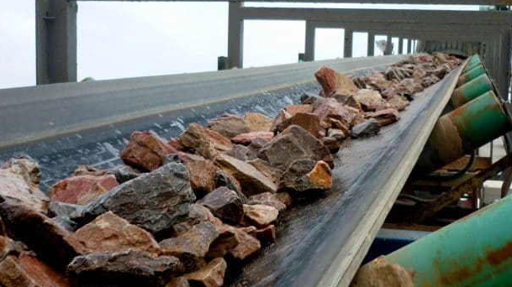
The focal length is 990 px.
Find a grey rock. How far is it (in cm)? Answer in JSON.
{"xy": [150, 199], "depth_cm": 119.1}
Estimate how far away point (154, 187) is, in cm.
120.4
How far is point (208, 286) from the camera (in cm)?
108.0
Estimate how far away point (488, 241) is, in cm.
111.8
